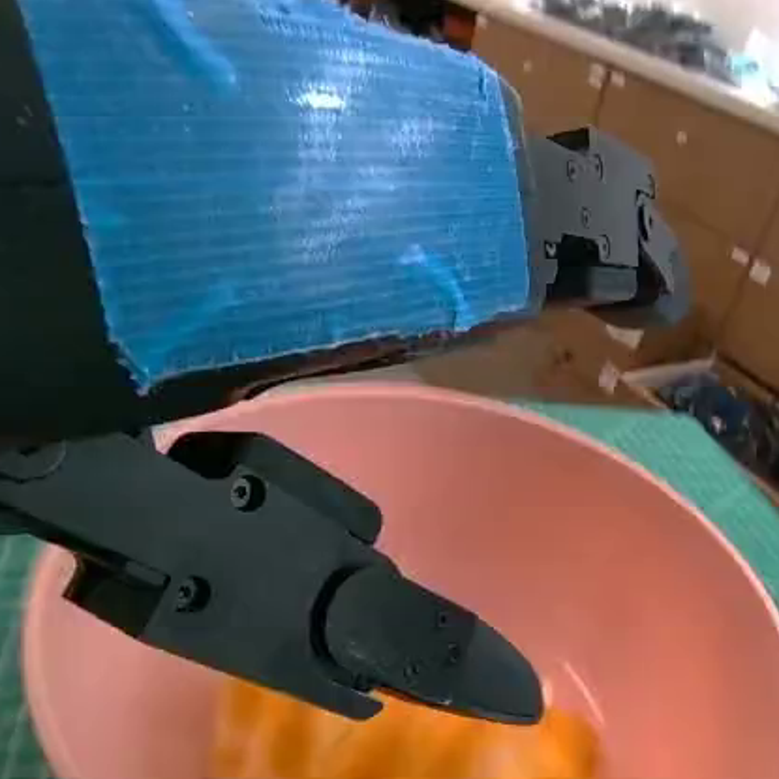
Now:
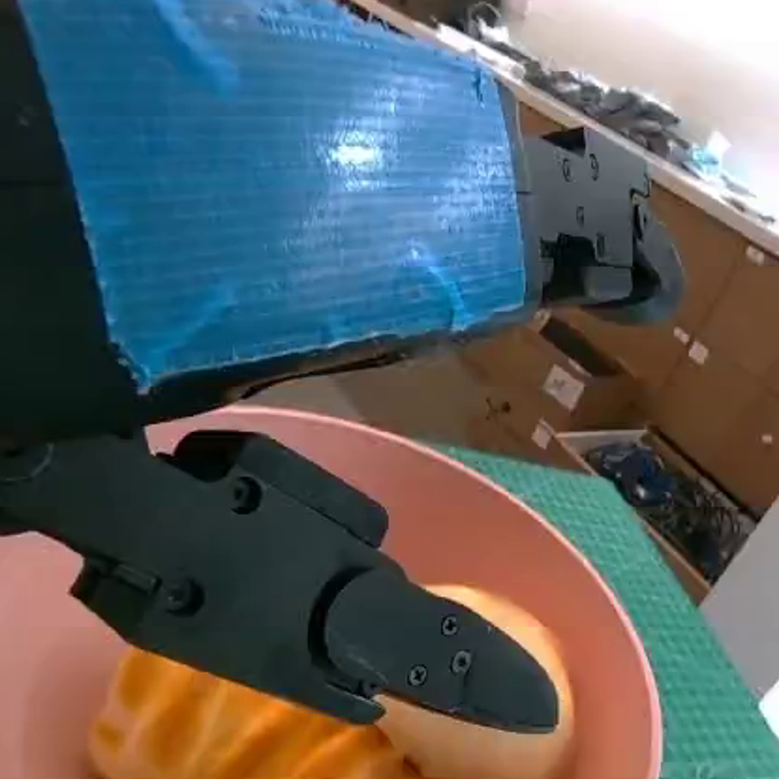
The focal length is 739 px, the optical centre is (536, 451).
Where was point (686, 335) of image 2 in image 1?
[745, 255]
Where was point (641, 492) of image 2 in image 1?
[717, 424]
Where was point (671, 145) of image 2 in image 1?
[706, 56]
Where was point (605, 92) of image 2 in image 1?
[630, 12]
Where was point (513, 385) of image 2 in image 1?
[572, 332]
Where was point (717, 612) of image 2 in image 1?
out of view
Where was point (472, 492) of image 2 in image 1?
[556, 445]
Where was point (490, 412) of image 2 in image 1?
[554, 361]
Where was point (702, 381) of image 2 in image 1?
[769, 302]
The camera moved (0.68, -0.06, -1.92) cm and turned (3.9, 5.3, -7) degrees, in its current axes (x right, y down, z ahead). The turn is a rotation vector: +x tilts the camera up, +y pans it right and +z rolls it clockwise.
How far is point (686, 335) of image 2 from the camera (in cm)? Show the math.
In image 1: (745, 255)
Lens distortion: small
Corrected for the turn = (745, 255) rotated by (-3.9, -5.3, 7) degrees = (689, 333)
Disparity in x = 689 - 686 = 3 px, too small to triangulate
Depth ~ 180.9 cm
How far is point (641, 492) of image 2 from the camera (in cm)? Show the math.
In image 1: (717, 424)
Lens distortion: small
Corrected for the turn = (717, 424) rotated by (-3.9, -5.3, 7) degrees = (645, 492)
Disparity in x = 645 - 641 = 4 px, too small to triangulate
Depth ~ 166.3 cm
